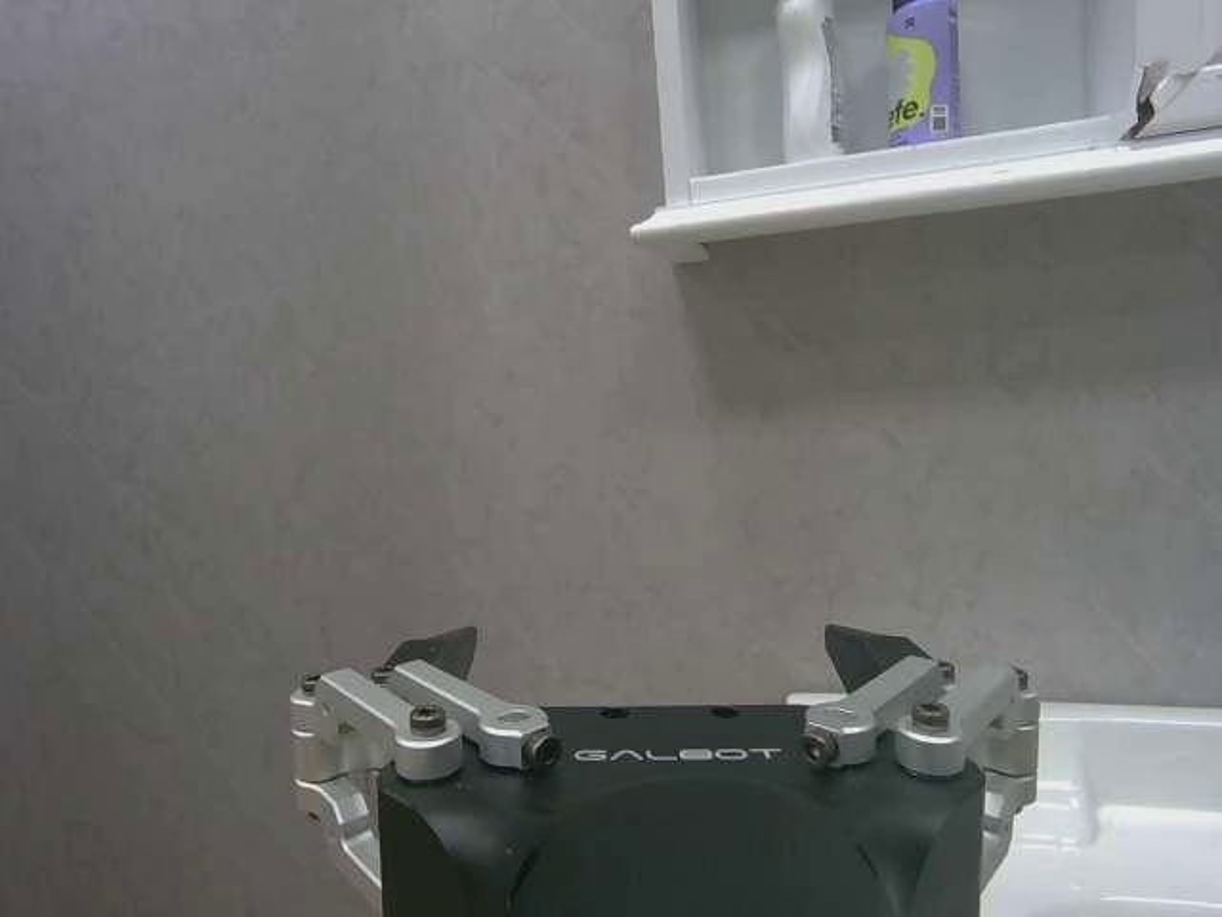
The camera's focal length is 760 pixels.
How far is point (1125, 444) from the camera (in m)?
0.54
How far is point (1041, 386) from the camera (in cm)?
55.0
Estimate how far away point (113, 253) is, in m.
0.79
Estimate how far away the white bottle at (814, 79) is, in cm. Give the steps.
Physical size ~ 3.4 cm
Edge pixels: (782, 81), (834, 78)
Size in pixels = sqrt((834 - 782)**2 + (81 - 78)**2) = 52 px
Depth = focal length * physical size / size in pixels = 760 * 3.4 / 52 = 49.7 cm
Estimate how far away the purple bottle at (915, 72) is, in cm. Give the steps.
Physical size ~ 4.2 cm
Edge pixels: (889, 73), (957, 72)
Size in pixels = sqrt((957 - 889)**2 + (73 - 72)**2) = 68 px
Depth = focal length * physical size / size in pixels = 760 * 4.2 / 68 = 46.9 cm
